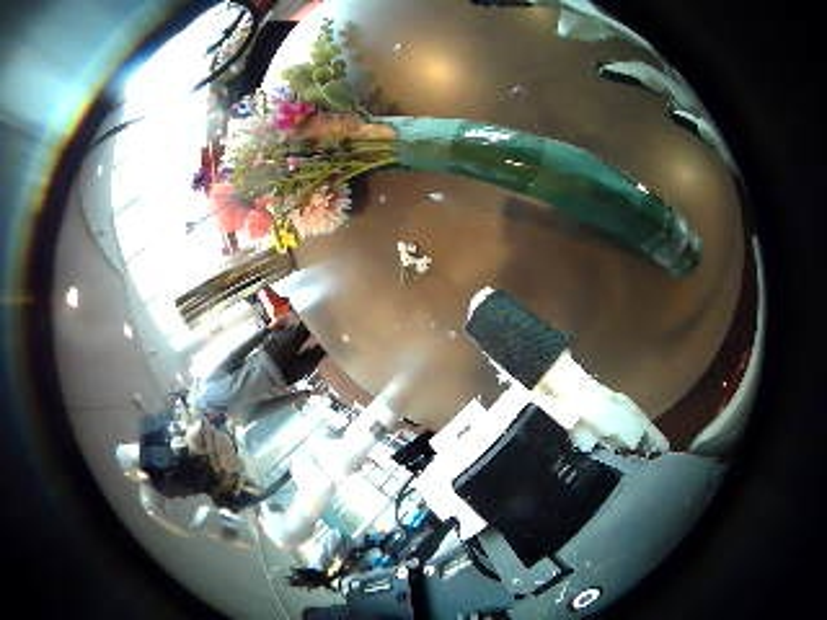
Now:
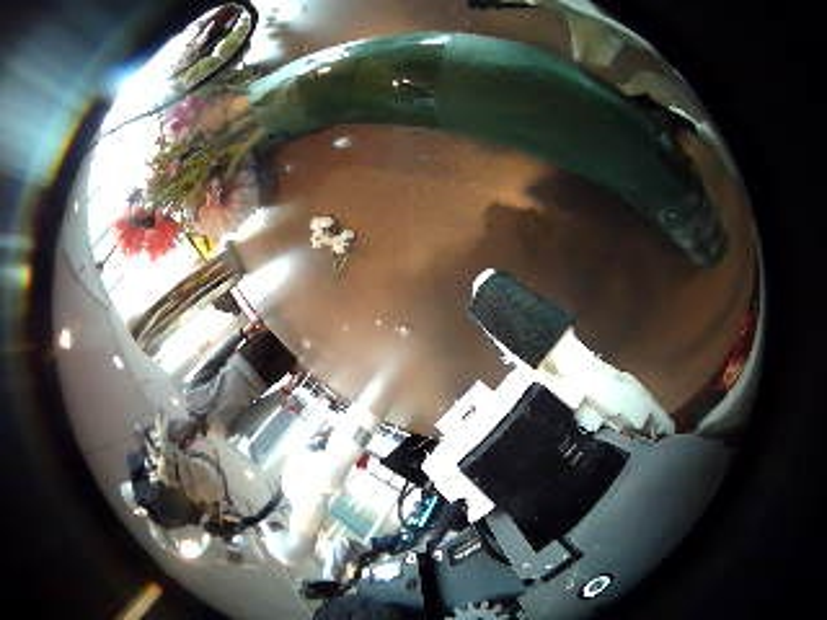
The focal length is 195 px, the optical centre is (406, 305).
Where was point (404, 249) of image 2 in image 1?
[471, 274]
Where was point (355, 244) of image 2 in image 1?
[432, 264]
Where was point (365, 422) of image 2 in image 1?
[383, 416]
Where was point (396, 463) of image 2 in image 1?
[405, 458]
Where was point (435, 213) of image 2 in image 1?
[499, 255]
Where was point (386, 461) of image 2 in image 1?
[395, 456]
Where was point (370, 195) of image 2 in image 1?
[455, 234]
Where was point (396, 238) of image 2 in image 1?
[467, 266]
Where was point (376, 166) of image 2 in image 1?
[463, 217]
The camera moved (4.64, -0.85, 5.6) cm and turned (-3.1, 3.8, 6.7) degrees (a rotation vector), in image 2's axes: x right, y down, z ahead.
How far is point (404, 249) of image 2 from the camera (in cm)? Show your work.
Same point in image 1: (471, 274)
Lens distortion: small
Corrected for the turn = (471, 274) rotated by (3.1, -3.8, -6.7) degrees = (453, 257)
Shift in x = 453 - 404 = 49 px
Pixels from centre = 453 - 406 = 47 px
Depth = (focal length · move right - pixels from centre · move ahead) / shift = (195 · 4.64 - 47 · 5.6) / 49 = (904.8 - 263.2) / 49 = 641.6 / 49 = 13.1 cm
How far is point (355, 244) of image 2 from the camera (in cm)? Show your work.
Same point in image 1: (432, 264)
Lens distortion: small
Corrected for the turn = (432, 264) rotated by (3.1, -3.8, -6.7) degrees = (414, 251)
Shift in x = 414 - 355 = 59 px
Pixels from centre = 414 - 406 = 8 px
Depth = (focal length · move right - pixels from centre · move ahead) / shift = (195 · 4.64 - 8 · 5.6) / 59 = (904.8 - 44.8) / 59 = 860 / 59 = 14.6 cm
